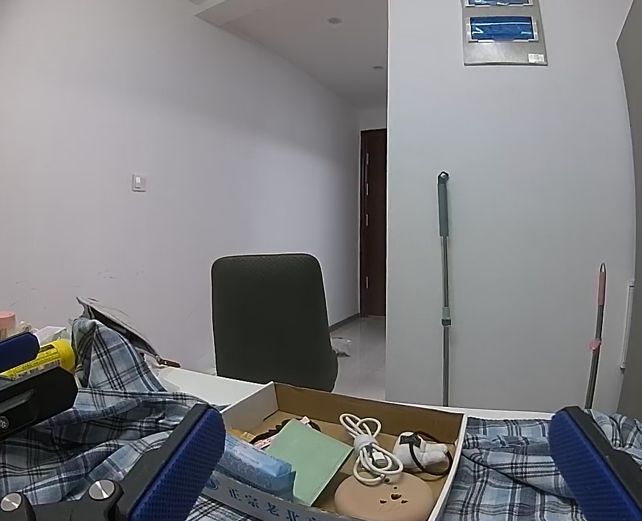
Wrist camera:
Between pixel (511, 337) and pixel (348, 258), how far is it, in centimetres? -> Approx. 294.4 cm.
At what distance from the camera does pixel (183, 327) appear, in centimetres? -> Approx. 220.1 cm.
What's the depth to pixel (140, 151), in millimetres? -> Approx. 1866 mm.
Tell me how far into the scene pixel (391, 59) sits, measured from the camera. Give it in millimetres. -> Approx. 1442 mm.
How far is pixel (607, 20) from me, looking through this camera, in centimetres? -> Approx. 97.8 cm.
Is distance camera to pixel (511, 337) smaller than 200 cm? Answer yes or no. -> Yes.
